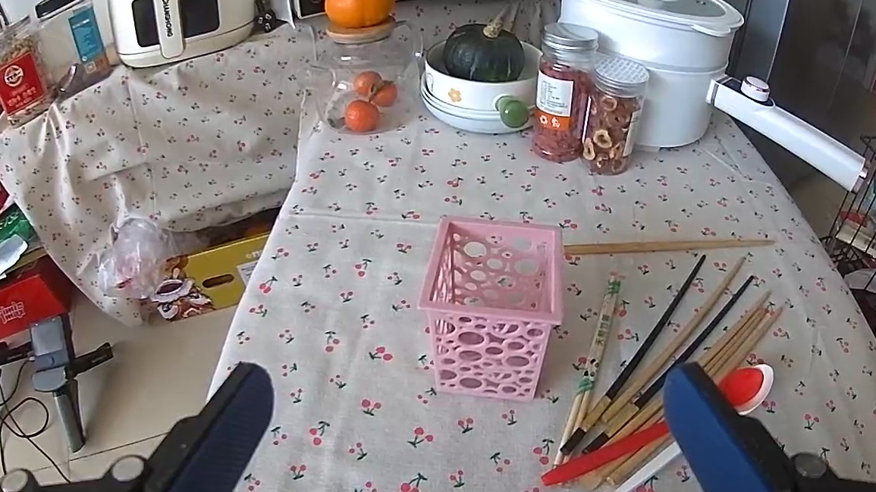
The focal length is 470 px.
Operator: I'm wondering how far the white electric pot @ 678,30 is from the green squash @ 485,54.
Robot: The Euclidean distance from the green squash @ 485,54 to the white electric pot @ 678,30 measures 8.6 inches.
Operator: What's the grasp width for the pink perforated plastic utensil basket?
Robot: The true width of the pink perforated plastic utensil basket is 2.9 inches.
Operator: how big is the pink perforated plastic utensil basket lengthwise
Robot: The true length of the pink perforated plastic utensil basket, not its pixel size, is 4.6 inches.
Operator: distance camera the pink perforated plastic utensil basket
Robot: The scene depth at the pink perforated plastic utensil basket is 12.7 inches.
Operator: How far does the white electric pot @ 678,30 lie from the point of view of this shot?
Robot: The distance between the camera and the white electric pot @ 678,30 comes out to 16.2 inches.
